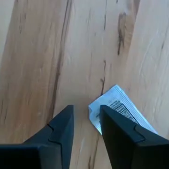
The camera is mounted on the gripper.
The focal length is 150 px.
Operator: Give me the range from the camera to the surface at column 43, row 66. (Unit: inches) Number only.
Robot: 4.0
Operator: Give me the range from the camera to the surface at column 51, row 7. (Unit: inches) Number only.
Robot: 4.0
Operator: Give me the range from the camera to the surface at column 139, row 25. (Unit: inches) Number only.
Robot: 4.3
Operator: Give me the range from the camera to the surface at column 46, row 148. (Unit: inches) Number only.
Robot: 1.5
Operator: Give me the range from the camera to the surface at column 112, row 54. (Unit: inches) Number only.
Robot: 4.2
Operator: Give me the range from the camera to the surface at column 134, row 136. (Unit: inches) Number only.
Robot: 2.5
